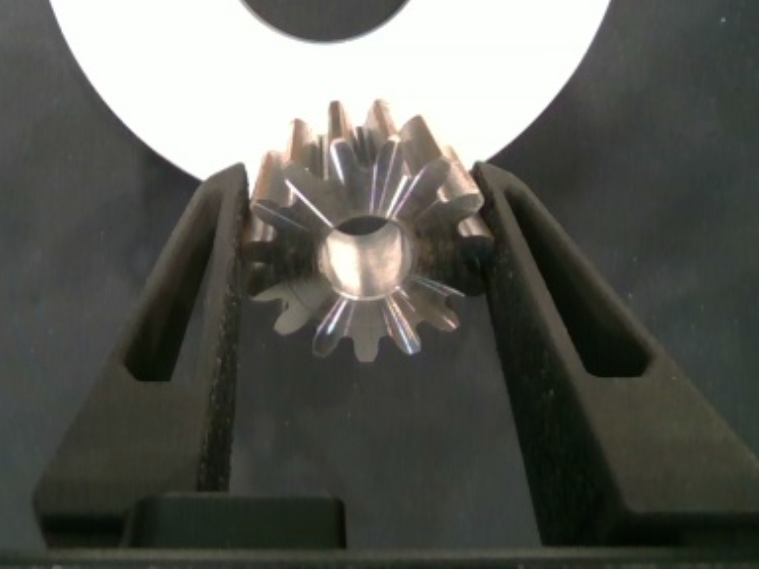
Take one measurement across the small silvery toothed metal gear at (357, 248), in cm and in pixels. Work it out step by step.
Actual size ≈ 4.6 cm
Edges: (315, 353), (409, 120)
Size in pixels = √((409 - 315)² + (353 - 120)²) = 251 px
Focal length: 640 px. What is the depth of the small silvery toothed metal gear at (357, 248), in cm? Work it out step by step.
Depth = focal length · actual size / size in pixels = 640 · 4.6 / 251 = 11.7 cm
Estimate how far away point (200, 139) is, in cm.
16.9
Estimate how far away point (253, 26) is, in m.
0.158
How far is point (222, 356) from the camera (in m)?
0.084
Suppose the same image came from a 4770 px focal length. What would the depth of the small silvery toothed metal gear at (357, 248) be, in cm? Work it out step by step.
Depth = focal length · actual size / size in pixels = 4770 · 4.6 / 251 = 87.4 cm
